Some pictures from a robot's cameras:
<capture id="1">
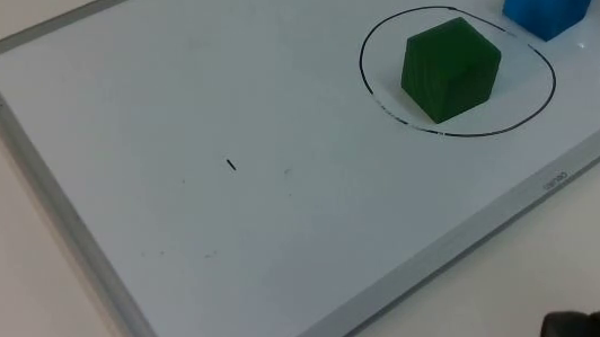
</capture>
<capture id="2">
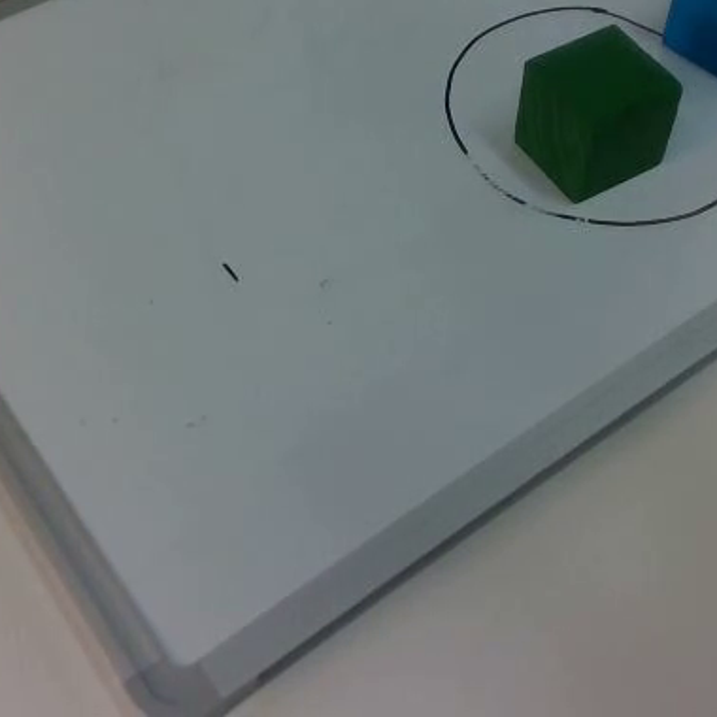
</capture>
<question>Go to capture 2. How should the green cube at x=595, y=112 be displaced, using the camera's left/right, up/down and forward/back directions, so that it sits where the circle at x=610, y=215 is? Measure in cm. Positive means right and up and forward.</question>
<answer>+1.3, -4.2, +3.0</answer>
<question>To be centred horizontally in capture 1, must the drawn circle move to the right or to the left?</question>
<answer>left</answer>
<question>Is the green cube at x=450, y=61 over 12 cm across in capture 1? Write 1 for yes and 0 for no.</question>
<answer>0</answer>
